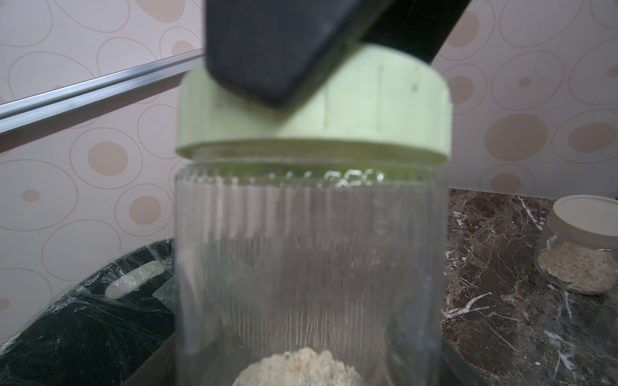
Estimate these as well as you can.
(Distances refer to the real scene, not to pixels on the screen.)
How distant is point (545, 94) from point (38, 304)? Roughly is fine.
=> 983 millimeters
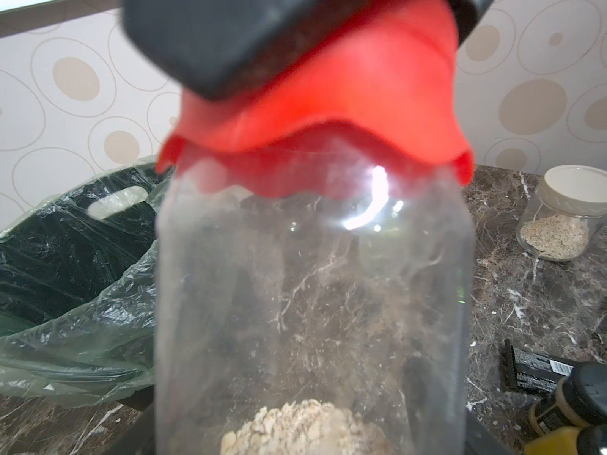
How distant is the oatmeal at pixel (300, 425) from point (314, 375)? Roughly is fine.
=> 67 millimeters
